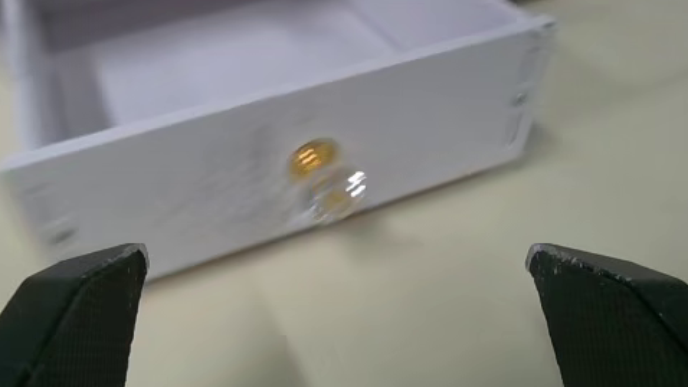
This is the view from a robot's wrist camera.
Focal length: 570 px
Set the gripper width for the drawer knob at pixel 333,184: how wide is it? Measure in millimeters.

18 millimeters.

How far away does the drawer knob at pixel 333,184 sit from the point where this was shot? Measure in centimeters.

16.6 centimeters.

